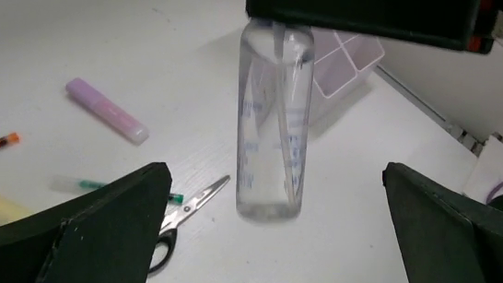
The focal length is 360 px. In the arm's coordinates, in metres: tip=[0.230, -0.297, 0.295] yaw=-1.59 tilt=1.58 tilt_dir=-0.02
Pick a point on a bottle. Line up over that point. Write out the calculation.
Bottle: pixel (276, 52)
Going straight down, the gripper lands at: (274, 174)
Offset right in the image ≈ -0.011 m
Offset up in the image ≈ 0.032 m
Image right, in the arm's axes = (cos(yaw), sin(yaw)) = (cos(-1.59), sin(-1.59)) = (-0.019, -1.000)
Image up, in the arm's axes = (-sin(yaw), cos(yaw)) = (1.000, -0.019)
Move = offset right * image right + offset up * image up = -0.011 * (-0.019, -1.000) + 0.032 * (1.000, -0.019) = (0.032, 0.010) m
Target = tip + move = (0.230, -0.297) + (0.032, 0.010) = (0.262, -0.287) m
Length of the move = sqrt(0.032^2 + 0.010^2) = 0.034 m
Lined up before the move (within 0.02 m)? 0.034 >= 0.02, so no
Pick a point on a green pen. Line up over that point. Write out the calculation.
Green pen: pixel (76, 185)
Going straight down, the gripper lands at: (274, 174)
Offset right in the image ≈ -0.147 m
Offset up in the image ≈ 0.124 m (as if seen from straight overhead; perspective puts the point's pixel below the landing spot)
Image right, in the arm's axes = (cos(yaw), sin(yaw)) = (cos(-1.59), sin(-1.59)) = (-0.019, -1.000)
Image up, in the arm's axes = (-sin(yaw), cos(yaw)) = (1.000, -0.019)
Move = offset right * image right + offset up * image up = -0.147 * (-0.019, -1.000) + 0.124 * (1.000, -0.019) = (0.127, 0.145) m
Target = tip + move = (0.230, -0.297) + (0.127, 0.145) = (0.357, -0.152) m
Length of the move = sqrt(0.127^2 + 0.145^2) = 0.193 m
Lined up before the move (within 0.02 m)? 0.193 >= 0.02, so no
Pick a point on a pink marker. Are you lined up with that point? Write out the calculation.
Pink marker: pixel (84, 93)
Going straight down, the gripper lands at: (274, 174)
Offset right in the image ≈ -0.178 m
Offset up in the image ≈ 0.242 m
Image right, in the arm's axes = (cos(yaw), sin(yaw)) = (cos(-1.59), sin(-1.59)) = (-0.019, -1.000)
Image up, in the arm's axes = (-sin(yaw), cos(yaw)) = (1.000, -0.019)
Move = offset right * image right + offset up * image up = -0.178 * (-0.019, -1.000) + 0.242 * (1.000, -0.019) = (0.245, 0.173) m
Target = tip + move = (0.230, -0.297) + (0.245, 0.173) = (0.475, -0.124) m
Length of the move = sqrt(0.245^2 + 0.173^2) = 0.300 m
Lined up (within 0.02 m)? 0.300 >= 0.02, so no
